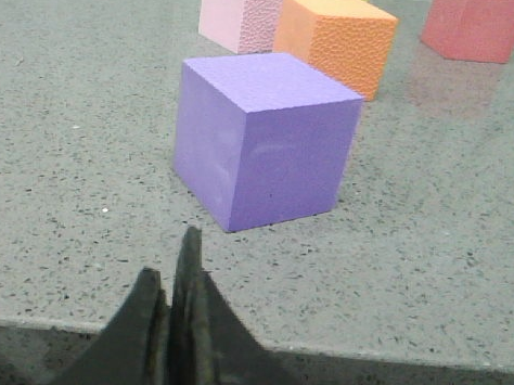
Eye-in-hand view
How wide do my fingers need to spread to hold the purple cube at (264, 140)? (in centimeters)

About 8.4 centimeters across.

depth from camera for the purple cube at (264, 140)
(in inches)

Approximately 8.5 inches.

